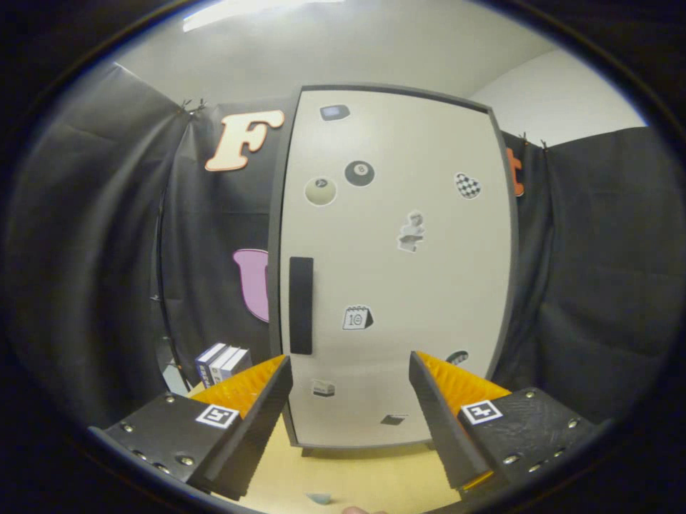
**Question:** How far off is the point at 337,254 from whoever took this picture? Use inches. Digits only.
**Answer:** 12.3

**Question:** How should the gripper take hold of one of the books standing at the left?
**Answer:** Grip it gently across its spine and pull it out slowly so the one beside it doesn't topple.

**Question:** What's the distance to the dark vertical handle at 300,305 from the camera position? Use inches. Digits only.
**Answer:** 12.0

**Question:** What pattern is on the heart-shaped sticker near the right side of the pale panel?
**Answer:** A black and white checkered pattern

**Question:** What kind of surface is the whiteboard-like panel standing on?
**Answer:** It stands on a pale, yellowish wooden tabletop.

